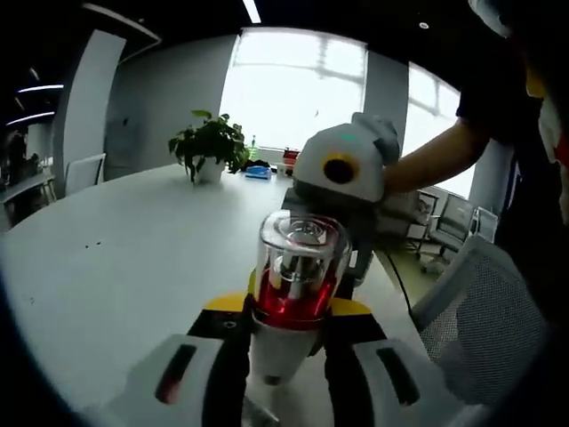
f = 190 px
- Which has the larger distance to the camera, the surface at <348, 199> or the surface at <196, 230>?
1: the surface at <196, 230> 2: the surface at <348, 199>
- 1: the surface at <196, 230>
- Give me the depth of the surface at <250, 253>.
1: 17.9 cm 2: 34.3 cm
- 2: 34.3 cm
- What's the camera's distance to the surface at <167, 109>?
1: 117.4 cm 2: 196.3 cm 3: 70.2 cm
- 2: 196.3 cm
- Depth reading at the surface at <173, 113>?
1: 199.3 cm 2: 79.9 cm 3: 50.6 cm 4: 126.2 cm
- 1: 199.3 cm
